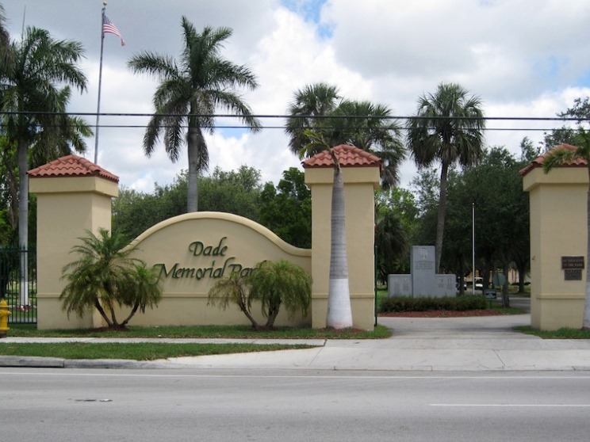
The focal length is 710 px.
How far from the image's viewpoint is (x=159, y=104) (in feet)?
95.8

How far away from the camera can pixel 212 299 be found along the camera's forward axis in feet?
63.0

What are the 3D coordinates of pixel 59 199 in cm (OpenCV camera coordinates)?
(-671, -62, 1990)

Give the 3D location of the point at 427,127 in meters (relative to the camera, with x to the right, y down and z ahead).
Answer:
(6.18, -4.40, 33.21)

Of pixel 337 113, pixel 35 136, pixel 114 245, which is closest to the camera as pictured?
pixel 114 245

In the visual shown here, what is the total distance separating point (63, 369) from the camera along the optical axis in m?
13.8

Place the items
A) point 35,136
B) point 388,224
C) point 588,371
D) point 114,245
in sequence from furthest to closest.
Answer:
point 388,224 > point 35,136 > point 114,245 > point 588,371

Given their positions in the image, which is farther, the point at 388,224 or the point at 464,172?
the point at 388,224

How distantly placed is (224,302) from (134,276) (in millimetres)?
2563

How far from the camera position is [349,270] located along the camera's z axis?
19203mm

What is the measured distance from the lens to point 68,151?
112 ft

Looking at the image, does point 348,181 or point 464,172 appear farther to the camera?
point 464,172

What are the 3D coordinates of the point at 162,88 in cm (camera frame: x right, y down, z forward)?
(-544, -548, 2896)

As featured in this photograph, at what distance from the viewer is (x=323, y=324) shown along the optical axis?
1933cm

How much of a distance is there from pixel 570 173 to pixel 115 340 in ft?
42.1

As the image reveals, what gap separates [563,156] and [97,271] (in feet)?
41.1

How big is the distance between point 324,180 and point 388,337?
4.56m

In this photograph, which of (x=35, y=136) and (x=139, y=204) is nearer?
(x=35, y=136)

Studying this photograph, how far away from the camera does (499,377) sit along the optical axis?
12862mm

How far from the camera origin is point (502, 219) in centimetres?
3479

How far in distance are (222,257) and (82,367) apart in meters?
7.15

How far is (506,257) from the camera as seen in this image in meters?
39.5

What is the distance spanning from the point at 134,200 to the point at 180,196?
8977 millimetres
